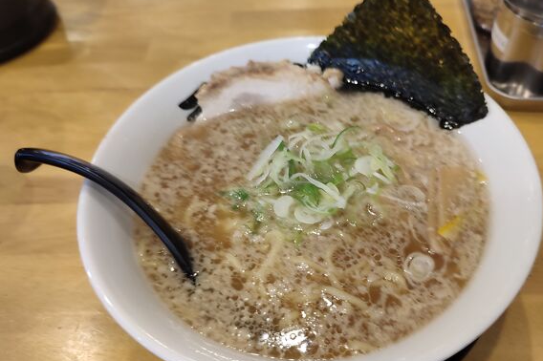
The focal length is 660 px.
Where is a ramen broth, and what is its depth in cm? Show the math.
Location: (325, 257)
Opposite edges: (139, 245), (486, 217)
Size in pixels = sqrt((486 - 139)^2 + (245 - 217)^2) = 348 px
True size: about 16.2 cm
Distance = focal length * true size / size in pixels = 660 * 16.2 / 348 = 30.7 cm
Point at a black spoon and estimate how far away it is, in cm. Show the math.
Location: (117, 190)
Opposite edges: (25, 148), (195, 274)
Size in pixels = sqrt((195 - 25)^2 + (274 - 148)^2) = 212 px
True size: about 9.1 cm
Distance = focal length * true size / size in pixels = 660 * 9.1 / 212 = 28.3 cm
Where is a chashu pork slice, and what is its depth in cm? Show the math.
Location: (264, 85)
Opposite edges: (195, 96), (340, 74)
Size in pixels = sqrt((340 - 195)^2 + (96 - 74)^2) = 147 px
True size: about 8.1 cm
Distance = focal length * true size / size in pixels = 660 * 8.1 / 147 = 36.4 cm
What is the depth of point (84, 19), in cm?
49.2
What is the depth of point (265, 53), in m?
0.367
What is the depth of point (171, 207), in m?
0.319
